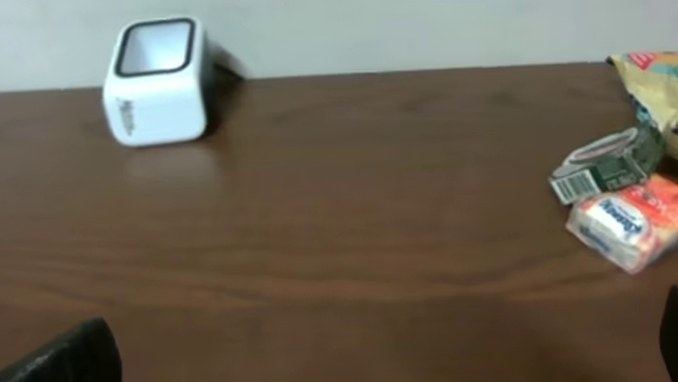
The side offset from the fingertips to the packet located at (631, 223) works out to 15.6 cm right.
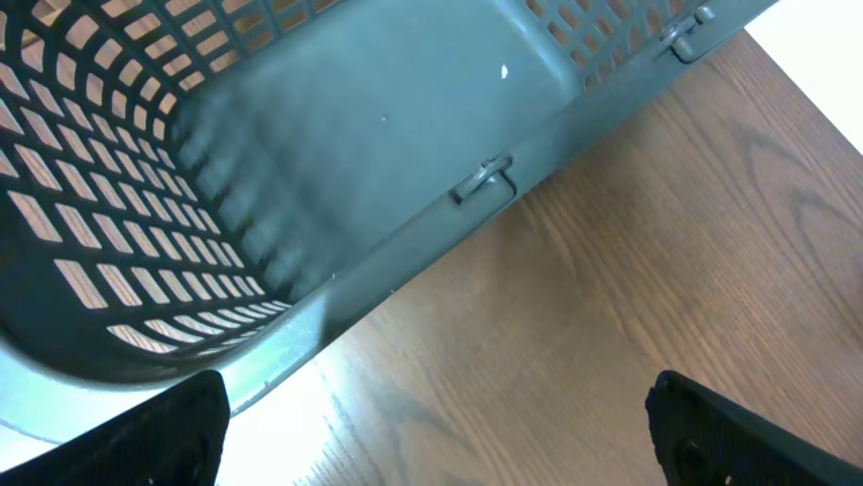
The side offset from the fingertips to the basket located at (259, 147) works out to 17.4 cm left.
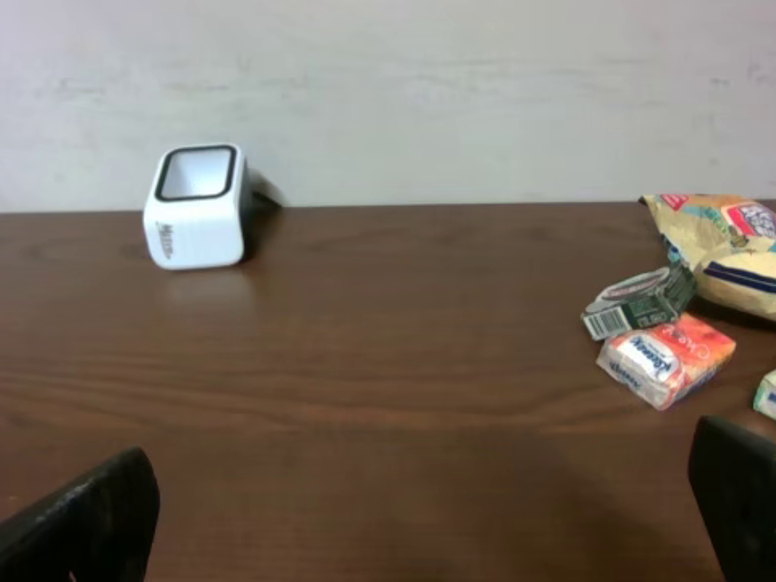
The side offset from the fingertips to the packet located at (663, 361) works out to 15.8 cm right.
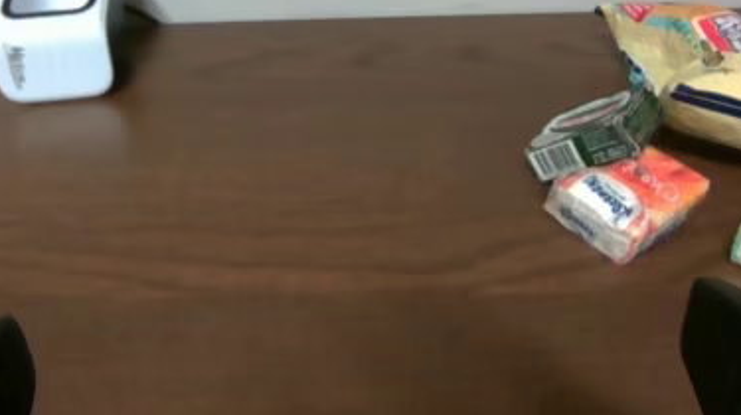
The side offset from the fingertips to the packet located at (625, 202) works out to 14.7 cm right.
